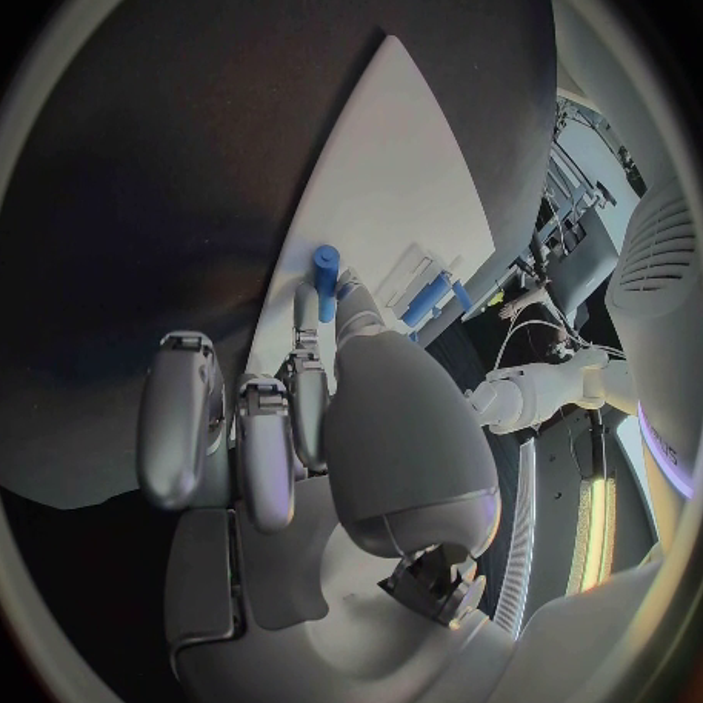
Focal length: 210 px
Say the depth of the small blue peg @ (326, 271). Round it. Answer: 11 centimetres.
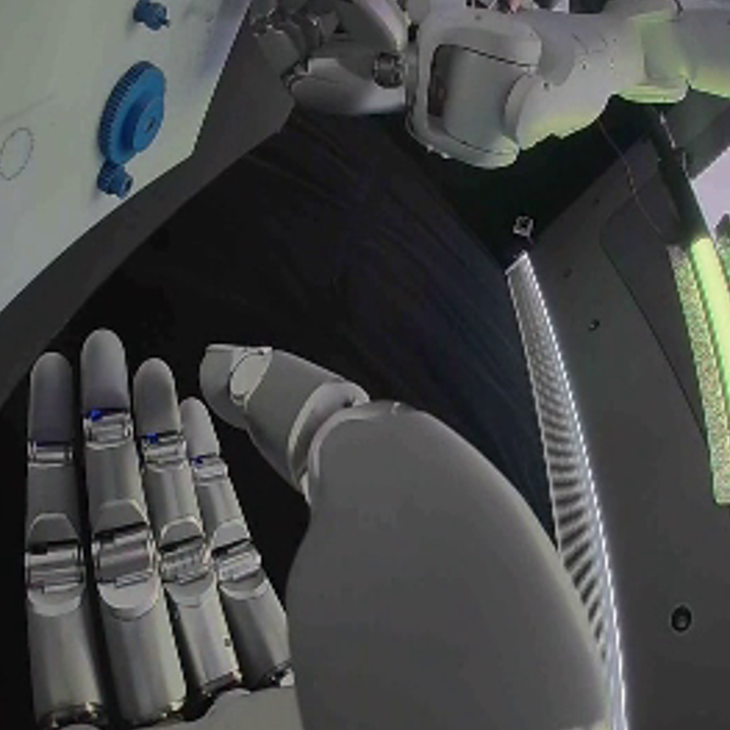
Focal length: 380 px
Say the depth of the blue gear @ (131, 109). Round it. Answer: 20 centimetres.
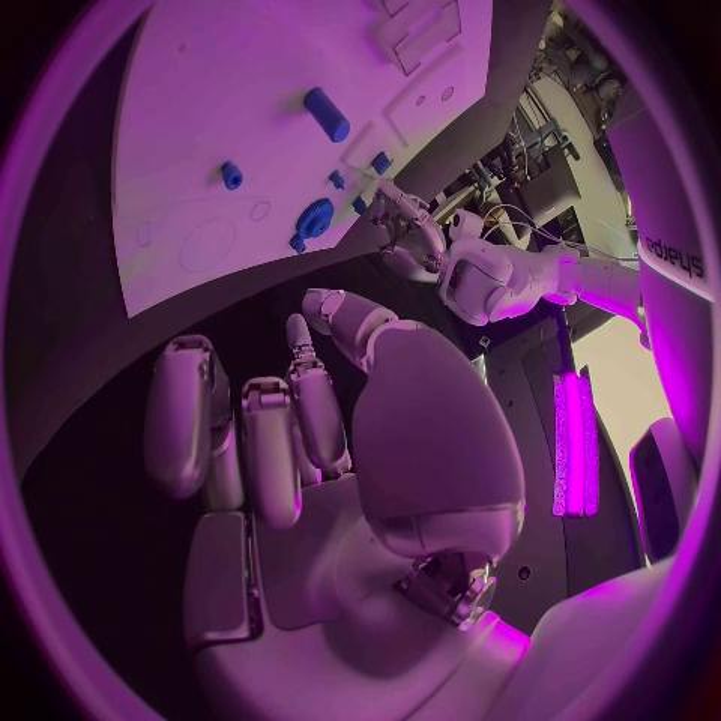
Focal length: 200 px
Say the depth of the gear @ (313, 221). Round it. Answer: 25 centimetres.
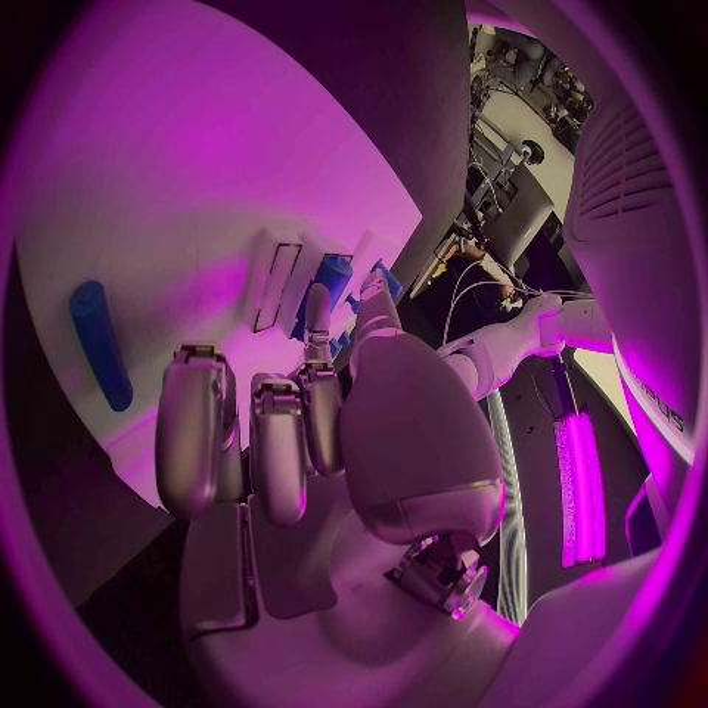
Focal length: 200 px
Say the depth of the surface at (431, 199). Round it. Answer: 27 centimetres.
